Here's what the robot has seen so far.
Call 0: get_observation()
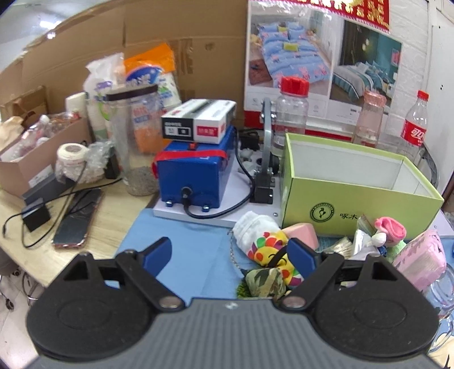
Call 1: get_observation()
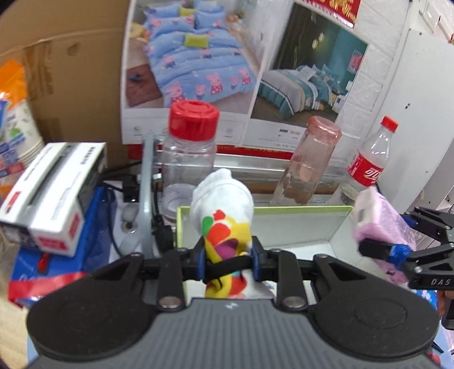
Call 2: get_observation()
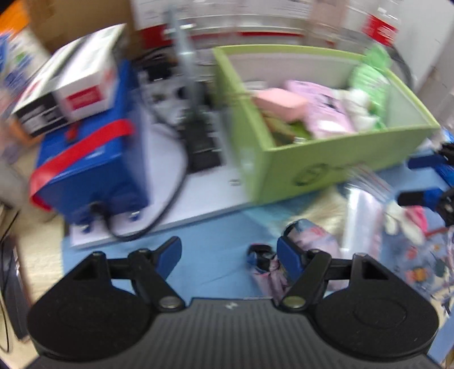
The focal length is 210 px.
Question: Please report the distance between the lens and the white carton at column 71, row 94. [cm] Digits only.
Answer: 12.2

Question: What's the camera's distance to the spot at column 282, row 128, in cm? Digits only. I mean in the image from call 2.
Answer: 17.5

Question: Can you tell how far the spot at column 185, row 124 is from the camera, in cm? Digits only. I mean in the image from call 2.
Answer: 22.0

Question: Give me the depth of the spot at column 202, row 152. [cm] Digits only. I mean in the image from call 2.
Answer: 20.3

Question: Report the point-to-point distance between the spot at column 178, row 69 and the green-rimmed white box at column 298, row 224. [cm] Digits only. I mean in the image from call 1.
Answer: 28.8

